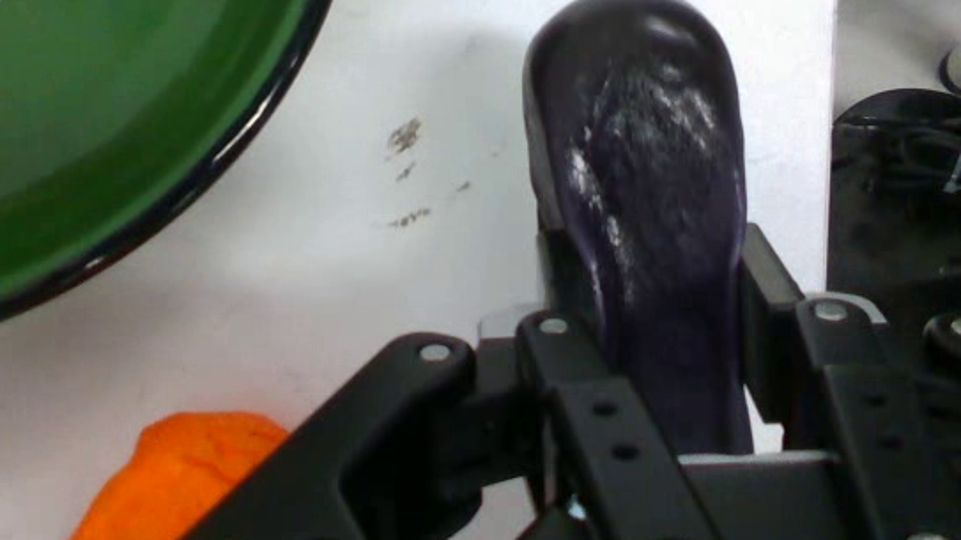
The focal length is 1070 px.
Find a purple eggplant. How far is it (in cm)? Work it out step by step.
Location: (648, 186)
Edge pixels: (544, 230), (745, 215)
Size in the image = √((745 - 544)² + (230 - 215)²) = 202 px
Actual size ≈ 3.4 cm
Distance = focal length · actual size / size in the image = 1070 · 3.4 / 202 = 18.0 cm
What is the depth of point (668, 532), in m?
0.097
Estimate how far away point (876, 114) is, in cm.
72.5
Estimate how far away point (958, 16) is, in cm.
88.6
